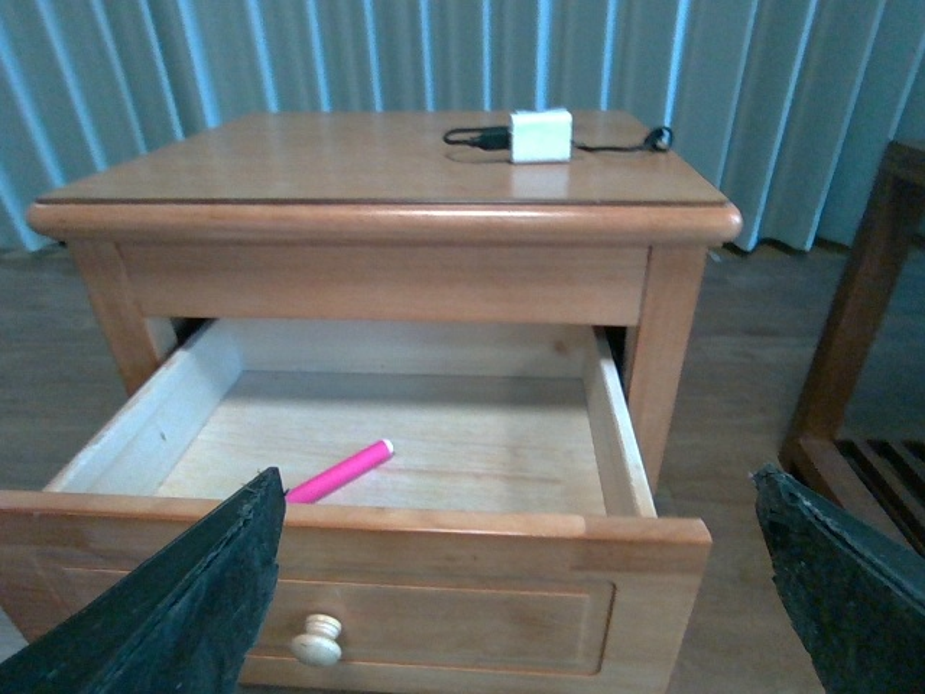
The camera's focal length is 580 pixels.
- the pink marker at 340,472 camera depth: 42.2cm.
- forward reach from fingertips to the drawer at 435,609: 10.4cm.
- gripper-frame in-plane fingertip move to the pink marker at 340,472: Left: 9.9cm, down: 21.6cm.
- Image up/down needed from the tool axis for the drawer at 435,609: Down.
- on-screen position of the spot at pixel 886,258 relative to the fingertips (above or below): Above.
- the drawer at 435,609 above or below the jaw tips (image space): Below.
